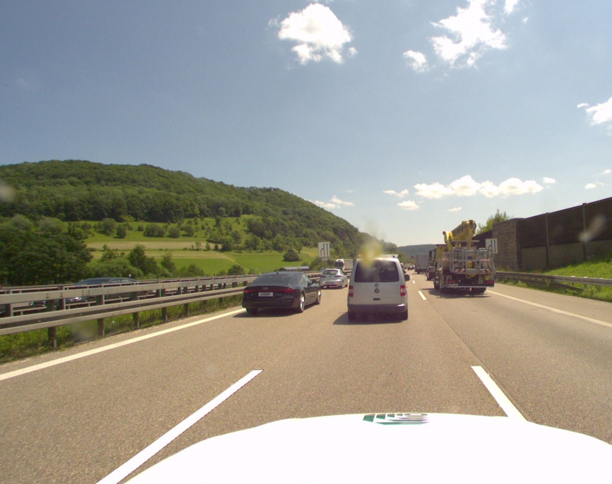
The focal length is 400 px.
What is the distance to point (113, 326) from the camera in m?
11.6

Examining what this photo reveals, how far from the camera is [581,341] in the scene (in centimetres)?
662

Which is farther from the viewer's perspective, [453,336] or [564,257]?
[564,257]

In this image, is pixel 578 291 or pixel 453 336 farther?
pixel 578 291

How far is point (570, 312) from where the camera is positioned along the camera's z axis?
10653mm

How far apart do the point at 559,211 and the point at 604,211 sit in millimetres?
5418

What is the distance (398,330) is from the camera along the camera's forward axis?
29.4ft

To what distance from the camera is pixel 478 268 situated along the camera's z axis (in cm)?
1835

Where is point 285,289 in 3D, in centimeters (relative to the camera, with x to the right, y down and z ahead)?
(-55, 149, 1277)

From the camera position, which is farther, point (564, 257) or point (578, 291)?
point (564, 257)

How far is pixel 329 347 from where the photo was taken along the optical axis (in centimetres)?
756

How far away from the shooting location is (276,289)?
12696mm

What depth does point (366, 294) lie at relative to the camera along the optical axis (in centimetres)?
1031

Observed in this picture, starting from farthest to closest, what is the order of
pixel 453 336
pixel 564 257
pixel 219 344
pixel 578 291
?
pixel 564 257 > pixel 578 291 > pixel 219 344 > pixel 453 336

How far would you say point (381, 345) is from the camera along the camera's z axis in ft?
24.5

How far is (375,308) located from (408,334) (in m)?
2.02

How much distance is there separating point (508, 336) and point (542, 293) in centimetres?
1275

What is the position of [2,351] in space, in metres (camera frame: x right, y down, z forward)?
(-5.50, 2.06, 8.69)

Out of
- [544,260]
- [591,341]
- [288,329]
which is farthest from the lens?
[544,260]

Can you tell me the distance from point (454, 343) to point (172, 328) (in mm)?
7473

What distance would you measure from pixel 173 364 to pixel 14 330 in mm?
3447

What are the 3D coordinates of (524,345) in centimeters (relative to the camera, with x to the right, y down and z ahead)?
(409, 191, 667)

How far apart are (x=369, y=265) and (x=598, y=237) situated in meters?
21.8
